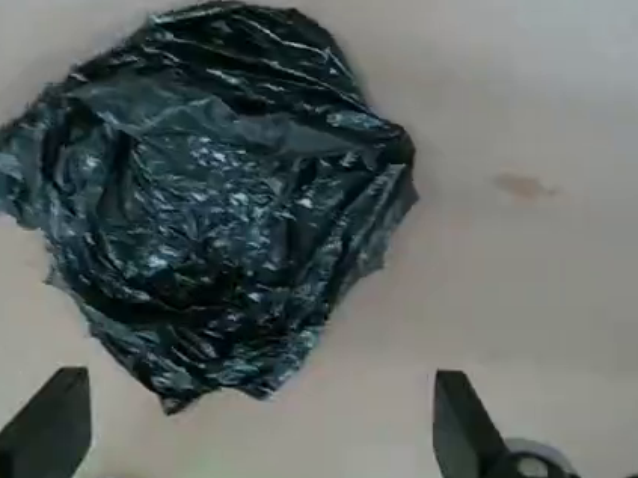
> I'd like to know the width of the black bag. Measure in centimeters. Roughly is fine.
34 centimetres.
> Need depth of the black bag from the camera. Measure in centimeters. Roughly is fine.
56 centimetres.
